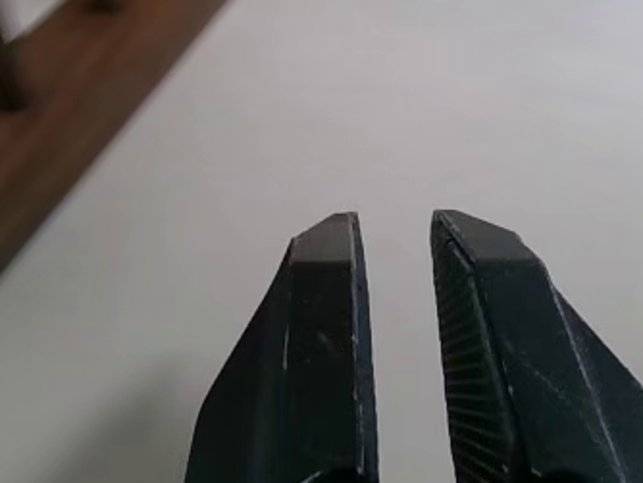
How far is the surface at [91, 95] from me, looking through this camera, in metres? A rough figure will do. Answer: 0.17
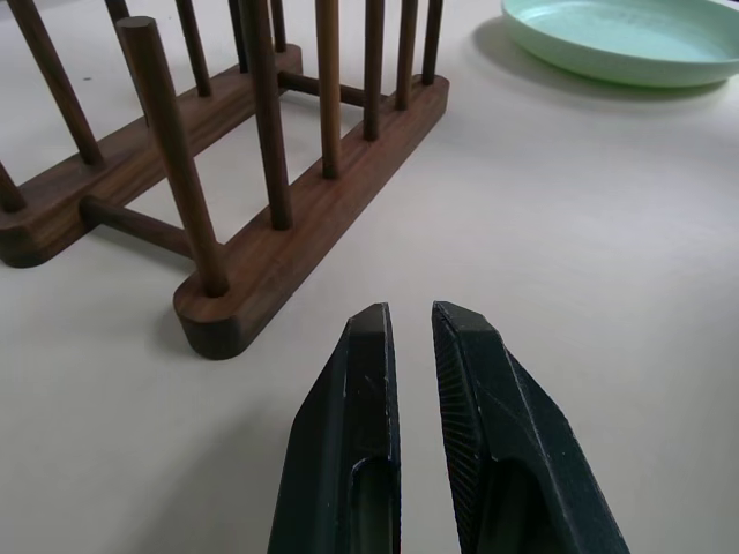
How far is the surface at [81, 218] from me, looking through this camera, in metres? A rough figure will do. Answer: 0.20
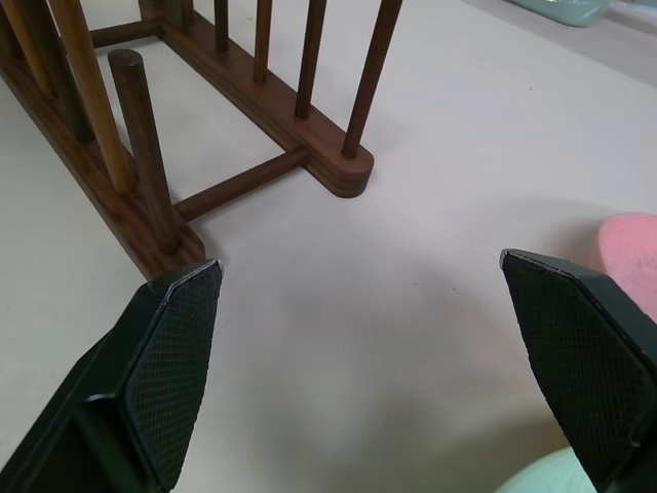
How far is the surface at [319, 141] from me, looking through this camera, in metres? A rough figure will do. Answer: 0.21
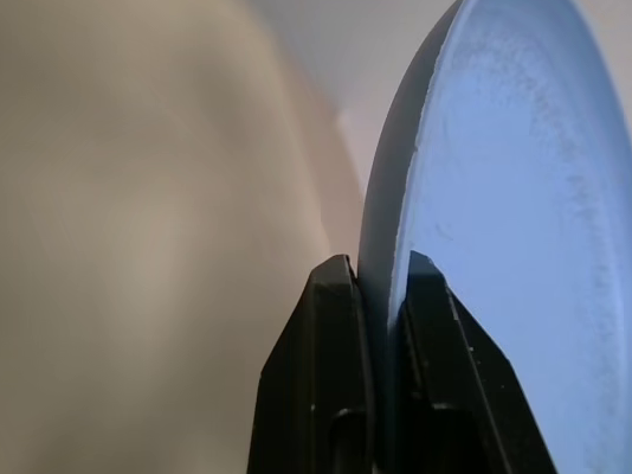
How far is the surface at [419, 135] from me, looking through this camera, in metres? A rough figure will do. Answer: 0.08
